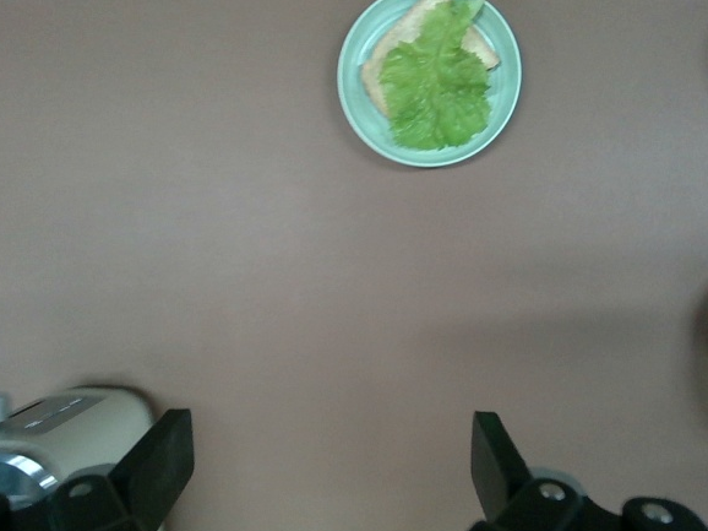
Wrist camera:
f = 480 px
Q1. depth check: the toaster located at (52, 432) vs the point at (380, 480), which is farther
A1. The point at (380, 480).

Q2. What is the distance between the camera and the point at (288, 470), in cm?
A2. 58.2 centimeters.

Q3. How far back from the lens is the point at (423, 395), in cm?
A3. 56.2 centimeters.

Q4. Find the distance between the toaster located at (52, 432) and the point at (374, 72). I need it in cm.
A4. 48.8 centimeters.

